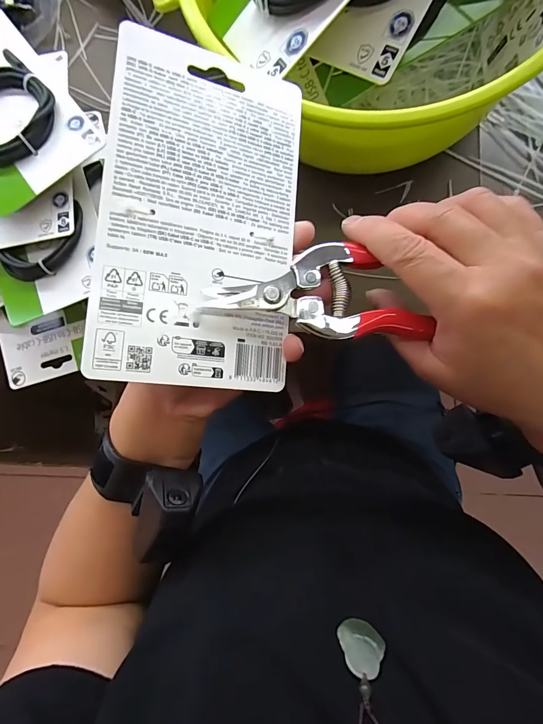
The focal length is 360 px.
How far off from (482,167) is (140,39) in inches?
11.05

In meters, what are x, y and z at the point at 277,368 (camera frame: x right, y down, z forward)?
(0.003, 0.003, 0.199)

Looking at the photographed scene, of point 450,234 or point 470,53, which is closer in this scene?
point 450,234

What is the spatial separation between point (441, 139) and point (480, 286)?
0.668ft

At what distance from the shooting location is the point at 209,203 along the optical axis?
19.2cm

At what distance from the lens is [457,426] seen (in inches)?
9.00

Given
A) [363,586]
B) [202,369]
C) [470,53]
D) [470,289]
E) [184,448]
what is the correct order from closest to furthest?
[470,289]
[202,369]
[363,586]
[184,448]
[470,53]

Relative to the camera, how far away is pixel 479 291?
15.2 centimetres

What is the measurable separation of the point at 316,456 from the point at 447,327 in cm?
23.9

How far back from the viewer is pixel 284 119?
211 millimetres

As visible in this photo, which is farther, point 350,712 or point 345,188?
point 345,188

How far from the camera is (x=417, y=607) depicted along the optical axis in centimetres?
19.2

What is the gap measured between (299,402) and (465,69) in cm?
82.7

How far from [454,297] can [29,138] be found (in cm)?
32.5

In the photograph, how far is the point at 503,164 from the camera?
1.038 feet

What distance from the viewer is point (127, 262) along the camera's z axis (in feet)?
0.58

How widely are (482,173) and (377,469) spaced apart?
0.917 ft

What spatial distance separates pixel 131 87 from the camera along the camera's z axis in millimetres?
182

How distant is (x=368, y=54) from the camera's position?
0.775 feet

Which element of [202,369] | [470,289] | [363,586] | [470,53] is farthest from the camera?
[470,53]

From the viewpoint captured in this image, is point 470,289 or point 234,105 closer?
point 470,289

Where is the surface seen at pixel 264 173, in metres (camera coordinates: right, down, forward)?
(-0.004, -0.105, 0.204)

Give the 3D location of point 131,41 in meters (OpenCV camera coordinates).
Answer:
(-0.071, -0.161, 0.183)
